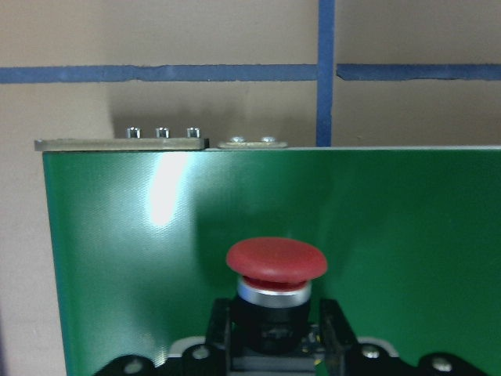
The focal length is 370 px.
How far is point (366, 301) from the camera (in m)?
0.185
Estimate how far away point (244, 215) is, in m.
0.176
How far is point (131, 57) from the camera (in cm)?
22.8
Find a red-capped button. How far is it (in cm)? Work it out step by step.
Location: (280, 260)
Opposite edges: (226, 260), (326, 260)
Span in pixels = 326 - 226 = 100 px
Physical span ≈ 4.1 cm
Depth = focal length × physical span / span in pixels = 370 × 4.1 / 100 = 15.2 cm
